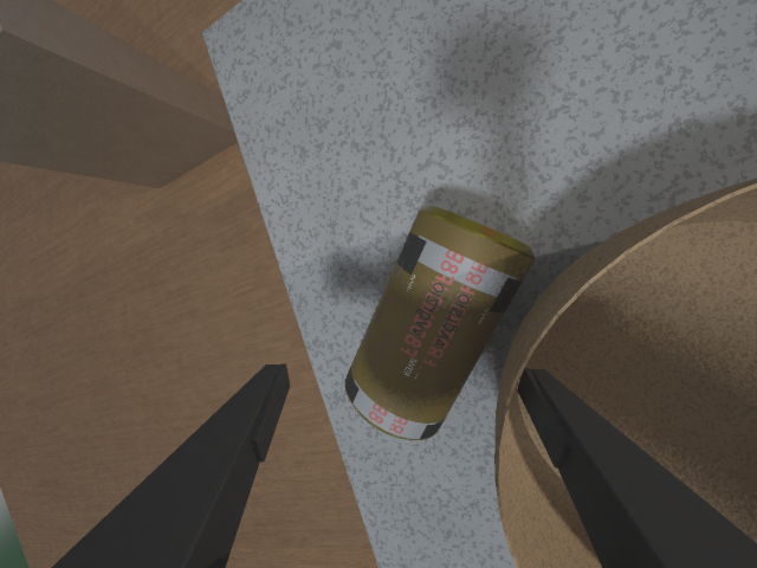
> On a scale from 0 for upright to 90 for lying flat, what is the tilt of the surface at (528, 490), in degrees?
11
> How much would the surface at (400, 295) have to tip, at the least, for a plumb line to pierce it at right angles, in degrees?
36
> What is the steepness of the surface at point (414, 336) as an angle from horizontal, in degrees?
5
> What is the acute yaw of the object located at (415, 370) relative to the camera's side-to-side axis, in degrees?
66
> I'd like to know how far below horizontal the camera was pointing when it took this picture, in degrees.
70
